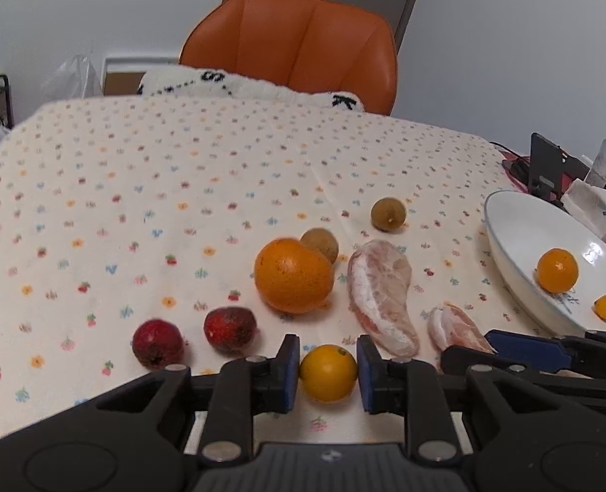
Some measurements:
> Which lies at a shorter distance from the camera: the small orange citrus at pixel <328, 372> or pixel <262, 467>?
Closer: pixel <262, 467>
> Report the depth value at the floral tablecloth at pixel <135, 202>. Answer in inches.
It's 9.9 inches away.
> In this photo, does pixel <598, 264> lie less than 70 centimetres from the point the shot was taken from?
yep
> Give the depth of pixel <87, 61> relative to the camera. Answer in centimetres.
It's about 116.1 centimetres away.
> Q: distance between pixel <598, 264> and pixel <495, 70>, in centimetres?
Around 108.9 centimetres.
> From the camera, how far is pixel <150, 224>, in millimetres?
I'd say 237 millimetres.
